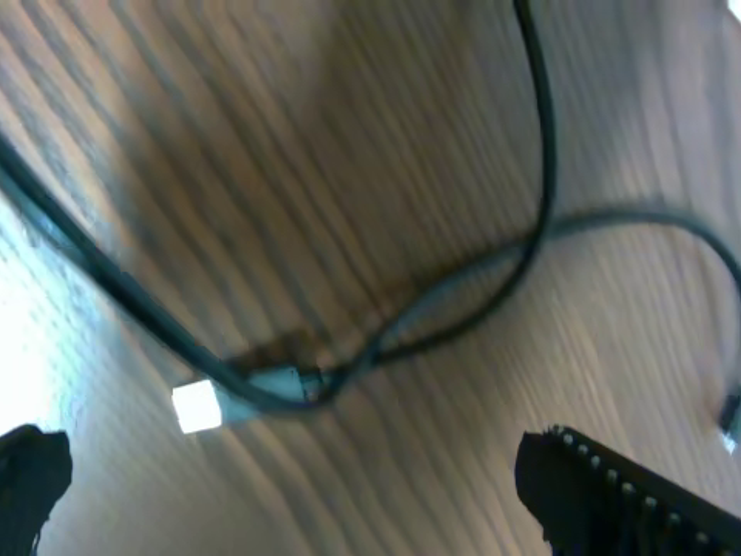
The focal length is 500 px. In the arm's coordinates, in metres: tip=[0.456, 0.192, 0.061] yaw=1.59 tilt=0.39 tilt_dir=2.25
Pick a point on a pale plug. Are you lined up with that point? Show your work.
Pale plug: pixel (198, 405)
Spot straight below the gripper: (227, 340)
Offset right in the picture ≈ -0.009 m
Offset up in the picture ≈ -0.021 m
Picture right, in the arm's axes = (cos(yaw), sin(yaw)) = (cos(1.59), sin(1.59)) = (-0.019, 1.000)
Picture up, in the arm's axes = (-sin(yaw), cos(yaw)) = (-1.000, -0.019)
Move = offset right * picture right + offset up * picture up = -0.009 * (-0.019, 1.000) + (-0.021) * (-1.000, -0.019) = (0.021, -0.009) m
New position = tip + move = (0.456, 0.192) + (0.021, -0.009) = (0.477, 0.183) m
Length of the move = sqrt(0.021^2 + (-0.009)^2) = 0.023 m
Lined up (within 0.02 m)? 0.023 >= 0.02, so no
